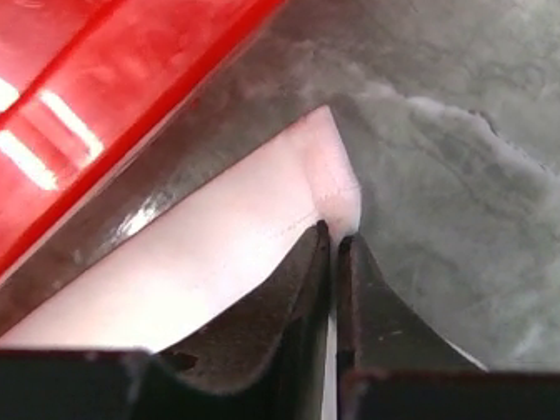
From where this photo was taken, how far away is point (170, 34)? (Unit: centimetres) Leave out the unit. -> 7.8
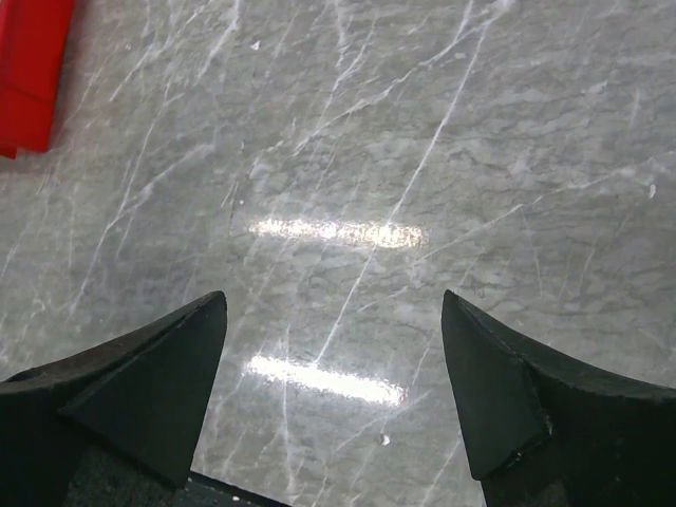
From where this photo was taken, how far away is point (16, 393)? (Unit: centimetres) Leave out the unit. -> 6.2
